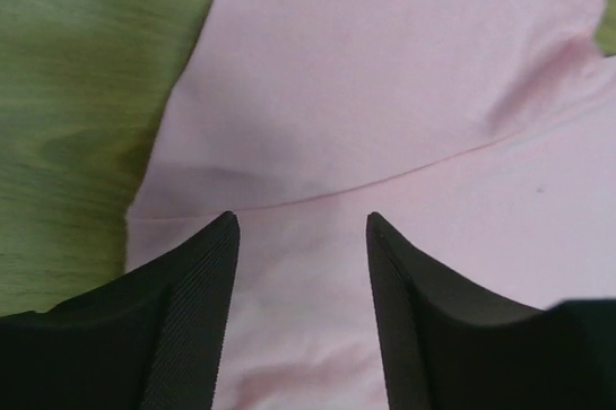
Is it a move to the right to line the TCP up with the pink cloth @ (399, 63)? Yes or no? yes
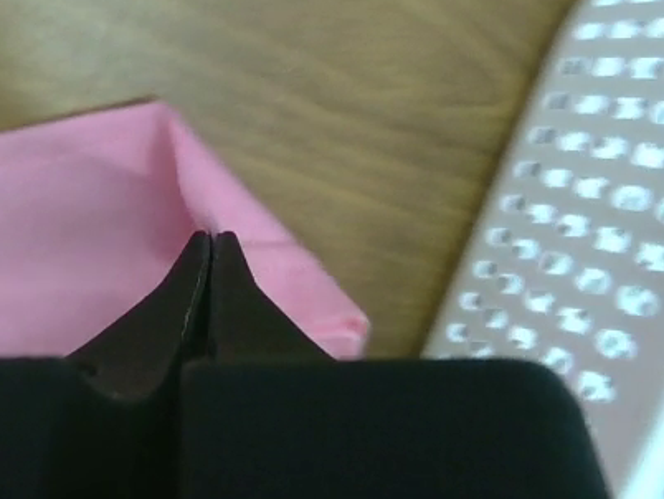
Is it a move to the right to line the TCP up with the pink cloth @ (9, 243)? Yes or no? no
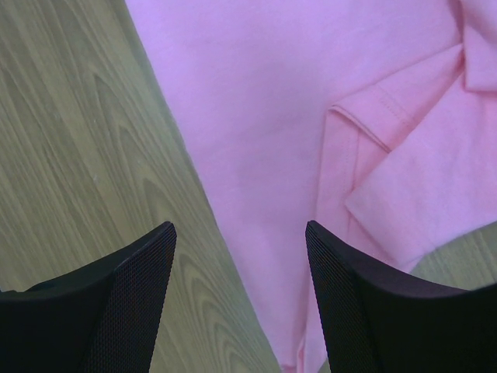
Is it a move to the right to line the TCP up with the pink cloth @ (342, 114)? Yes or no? yes
